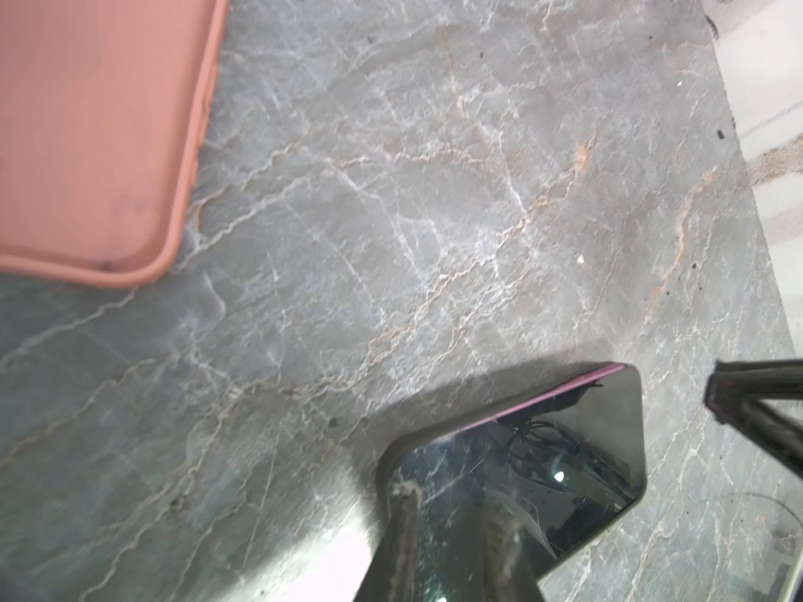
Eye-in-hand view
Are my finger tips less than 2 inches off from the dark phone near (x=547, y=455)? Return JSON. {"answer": false}
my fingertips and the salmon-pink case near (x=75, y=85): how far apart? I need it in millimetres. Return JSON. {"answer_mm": 147}
